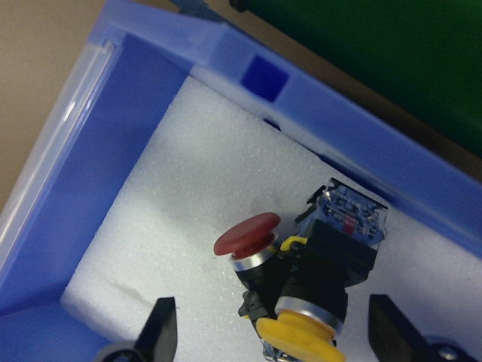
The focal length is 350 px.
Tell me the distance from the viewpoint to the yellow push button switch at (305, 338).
13.1 cm.
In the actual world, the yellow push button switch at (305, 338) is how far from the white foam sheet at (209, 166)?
10.6 cm.
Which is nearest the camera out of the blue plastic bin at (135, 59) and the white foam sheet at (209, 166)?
The blue plastic bin.
